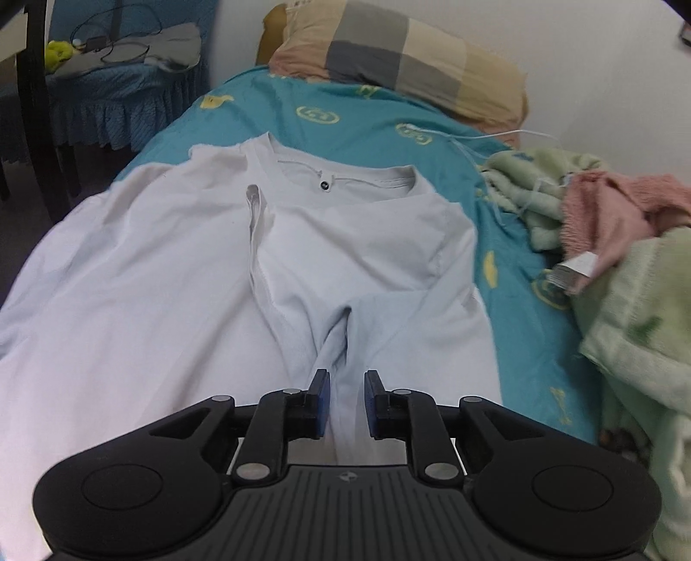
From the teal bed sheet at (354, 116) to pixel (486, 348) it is 46.3 cm.
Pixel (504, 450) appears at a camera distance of 6.5 cm.
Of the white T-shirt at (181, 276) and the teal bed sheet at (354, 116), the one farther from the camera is the teal bed sheet.
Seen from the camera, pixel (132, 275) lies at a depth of 19.8 cm.
